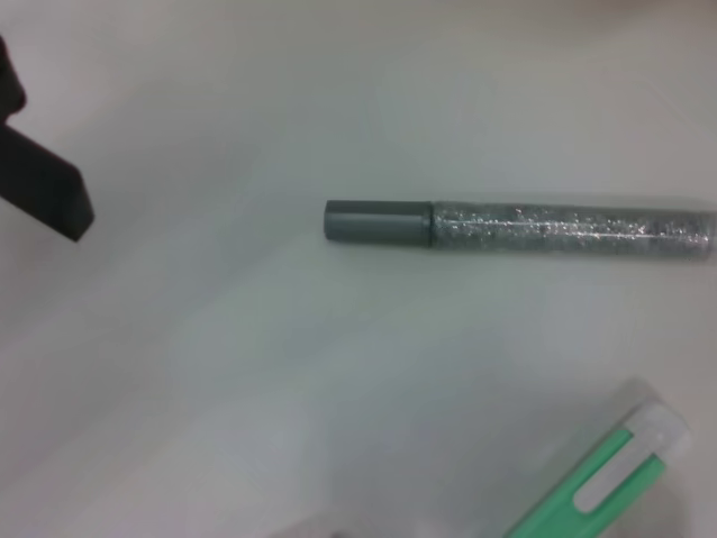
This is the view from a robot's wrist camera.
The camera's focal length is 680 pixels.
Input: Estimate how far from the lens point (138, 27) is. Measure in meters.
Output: Depth: 0.238 m.
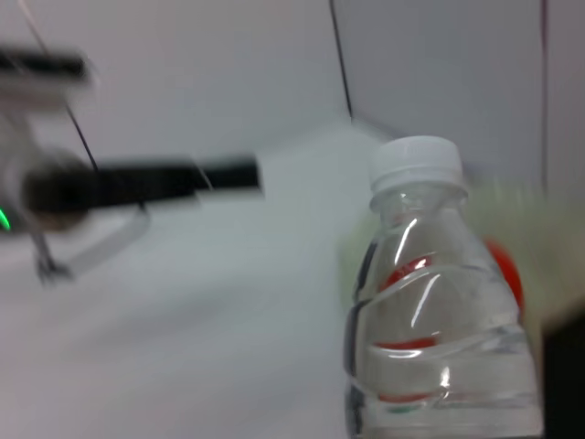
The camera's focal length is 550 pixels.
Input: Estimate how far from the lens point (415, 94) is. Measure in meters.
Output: Depth: 0.713 m.
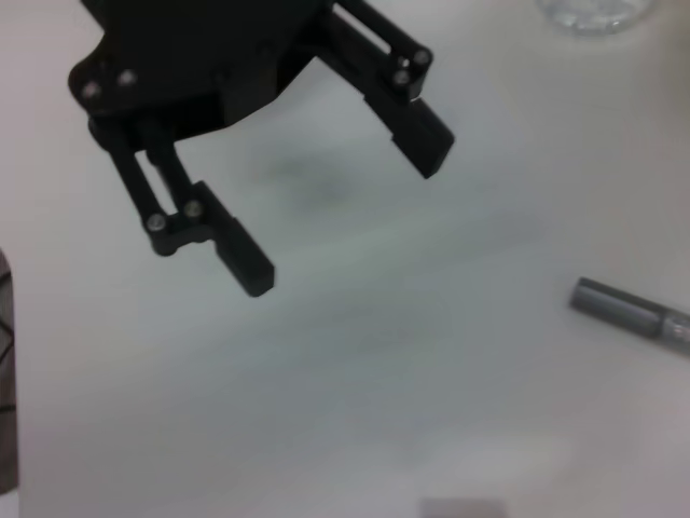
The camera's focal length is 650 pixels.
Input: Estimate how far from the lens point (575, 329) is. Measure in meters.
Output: Depth: 0.263 m.
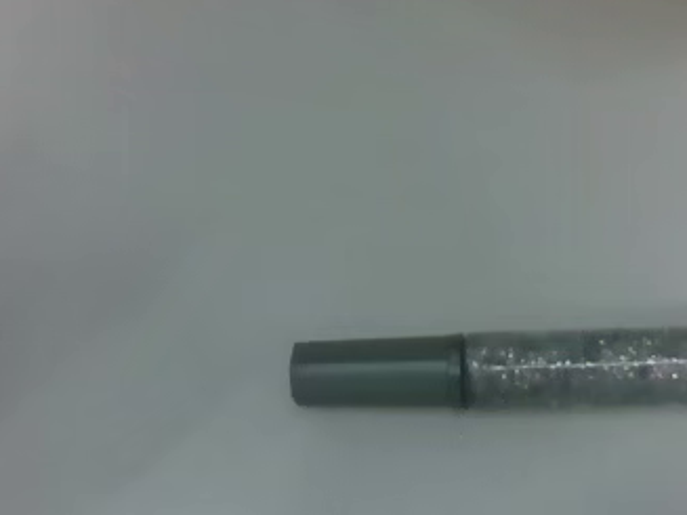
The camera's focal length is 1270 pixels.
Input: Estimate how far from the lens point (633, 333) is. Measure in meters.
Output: Depth: 0.226 m.
